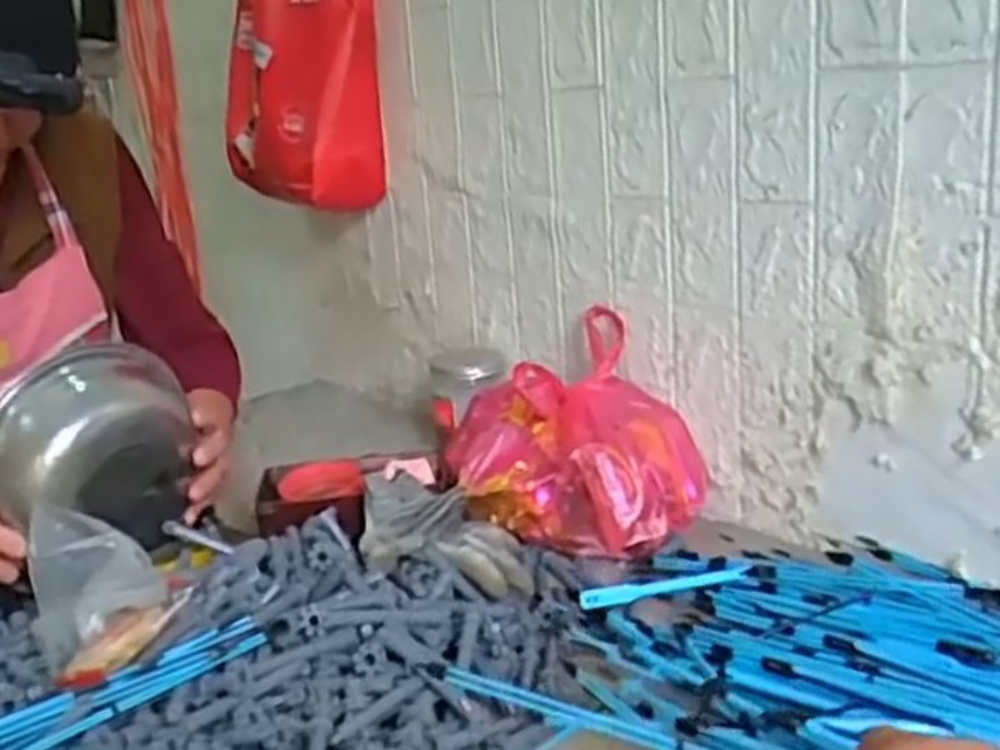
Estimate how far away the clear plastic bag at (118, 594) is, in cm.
71.7
